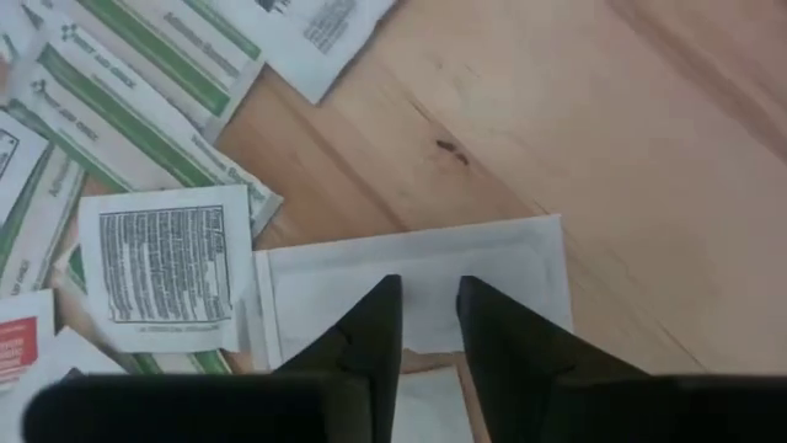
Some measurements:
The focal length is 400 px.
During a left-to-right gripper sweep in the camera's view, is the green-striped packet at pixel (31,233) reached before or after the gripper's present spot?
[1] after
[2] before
[2] before
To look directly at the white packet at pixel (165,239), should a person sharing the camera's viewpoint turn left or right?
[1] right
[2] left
[2] left
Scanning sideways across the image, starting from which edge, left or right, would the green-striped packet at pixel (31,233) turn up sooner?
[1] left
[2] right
[1] left
